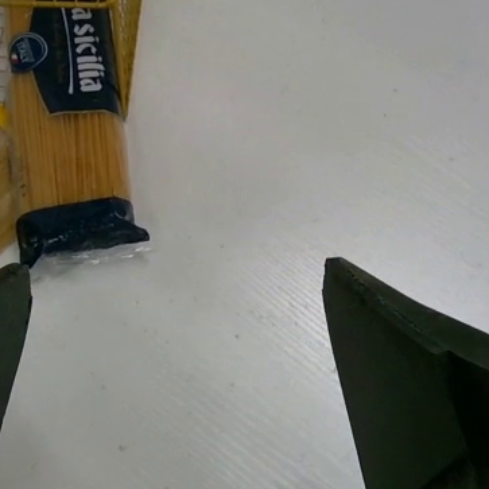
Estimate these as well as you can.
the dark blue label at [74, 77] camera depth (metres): 0.34
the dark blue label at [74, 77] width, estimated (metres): 0.07
